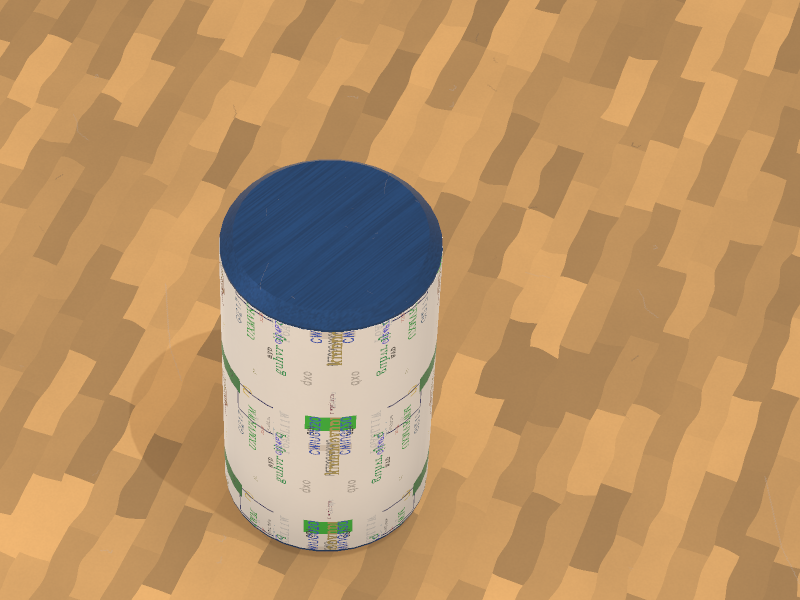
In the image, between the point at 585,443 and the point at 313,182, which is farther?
the point at 585,443

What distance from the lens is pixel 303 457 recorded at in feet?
2.745

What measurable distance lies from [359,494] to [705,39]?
270 mm

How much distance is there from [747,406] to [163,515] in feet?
0.655

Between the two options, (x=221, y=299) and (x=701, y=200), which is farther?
(x=701, y=200)

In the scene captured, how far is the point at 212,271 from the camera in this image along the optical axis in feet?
3.124

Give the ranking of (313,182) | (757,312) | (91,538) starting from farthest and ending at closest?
(757,312) > (91,538) > (313,182)

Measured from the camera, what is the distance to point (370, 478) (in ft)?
2.786

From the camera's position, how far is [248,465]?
0.857 m

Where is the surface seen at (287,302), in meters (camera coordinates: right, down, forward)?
(-0.032, 0.001, 0.788)

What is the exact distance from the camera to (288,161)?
0.986 metres

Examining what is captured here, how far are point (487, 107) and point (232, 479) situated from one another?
7.90 inches

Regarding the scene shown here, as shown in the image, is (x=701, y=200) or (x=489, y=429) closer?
(x=489, y=429)

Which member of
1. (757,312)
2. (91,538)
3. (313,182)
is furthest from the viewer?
(757,312)

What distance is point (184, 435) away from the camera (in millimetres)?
908

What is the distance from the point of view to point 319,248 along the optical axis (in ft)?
2.628

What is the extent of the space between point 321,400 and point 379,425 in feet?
0.082

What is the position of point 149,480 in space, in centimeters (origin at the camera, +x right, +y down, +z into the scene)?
(-8.2, 5.9, 89.6)

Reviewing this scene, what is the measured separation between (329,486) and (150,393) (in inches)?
3.84

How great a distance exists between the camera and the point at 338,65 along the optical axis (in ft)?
3.336

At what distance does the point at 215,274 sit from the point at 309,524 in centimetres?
12.3

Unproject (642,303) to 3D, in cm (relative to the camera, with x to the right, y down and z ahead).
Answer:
(8.4, 0.1, 95.0)

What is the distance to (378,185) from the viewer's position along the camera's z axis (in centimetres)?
81.7
